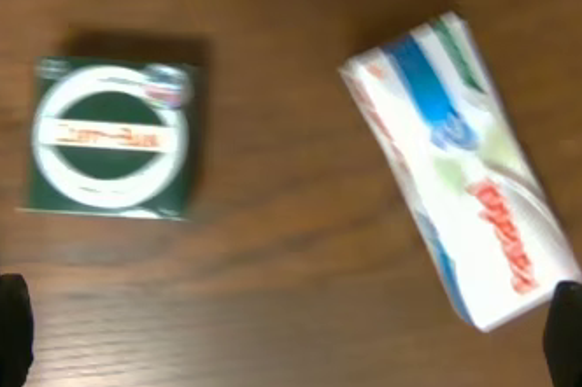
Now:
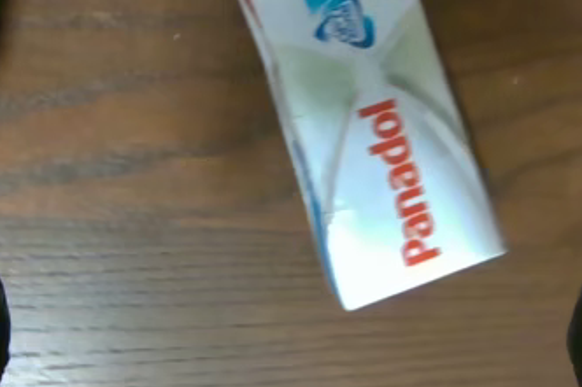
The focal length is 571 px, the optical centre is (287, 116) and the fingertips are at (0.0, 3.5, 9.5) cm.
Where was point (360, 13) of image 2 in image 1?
[461, 123]
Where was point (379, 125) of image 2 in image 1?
[483, 197]
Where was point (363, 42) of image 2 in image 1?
[466, 143]
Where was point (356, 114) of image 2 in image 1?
[467, 193]
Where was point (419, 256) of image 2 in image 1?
[523, 285]
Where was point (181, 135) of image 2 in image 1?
[333, 217]
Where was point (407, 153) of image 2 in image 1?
[505, 214]
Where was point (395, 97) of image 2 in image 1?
[492, 177]
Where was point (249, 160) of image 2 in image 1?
[384, 227]
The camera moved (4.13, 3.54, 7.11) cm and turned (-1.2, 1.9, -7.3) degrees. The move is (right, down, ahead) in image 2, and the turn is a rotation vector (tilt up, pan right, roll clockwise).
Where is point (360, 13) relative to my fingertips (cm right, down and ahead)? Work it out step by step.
Match in image 1: (461, 123)
Lens distortion: small
Corrected for the turn = (461, 123) rotated by (1.2, -1.9, 7.3) degrees = (439, 132)
Shift in y = 132 − 13 = 119 px
Pixels from centre = 132 − 116 = 16 px
Depth = (focal length × move down − pixels from centre × move ahead) / shift = (571 × 3.54 − 16 × 7.11) / 119 = (2021.34 − 113.76) / 119 = 1907.58 / 119 = 16.0 cm
Right of the camera = (x − centre x) × depth / focal length = (360 − 287) × 16.0 / 571 = 2.0 cm
Down from the camera = (y − centre y) × depth / focal length = (13 − 116) × 16.0 / 571 = -2.9 cm
Offset = (right, down, depth) − fingertips = (2.0, -2.9, 16.0) − (0.0, 3.5, 9.5) = (2.0, -6.4, 6.5) cm
If I closed now, would that point be between the fingertips? no
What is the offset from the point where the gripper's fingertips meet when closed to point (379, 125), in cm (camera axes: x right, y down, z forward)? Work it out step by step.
Match in image 1: (483, 197)
Lens distortion: small
Corrected for the turn = (483, 197) rotated by (1.2, -1.9, 7.3) degrees = (451, 207)
Shift in y = 207 − 125 = 82 px
Pixels from centre = 207 − 116 = 91 px
Depth = (focal length × move down − pixels from centre × move ahead) / shift = (571 × 3.54 − 91 × 7.11) / 82 = (2021.34 − 647.01) / 82 = 1374.33 / 82 = 16.8 cm
Right of the camera = (x − centre x) × depth / focal length = (379 − 287) × 16.8 / 571 = 2.7 cm
Down from the camera = (y − centre y) × depth / focal length = (125 − 116) × 16.8 / 571 = 0.3 cm
Offset = (right, down, depth) − fingertips = (2.7, 0.3, 16.8) − (0.0, 3.5, 9.5) = (2.7, -3.2, 7.3) cm
If I closed now, would that point be between the fingertips? no
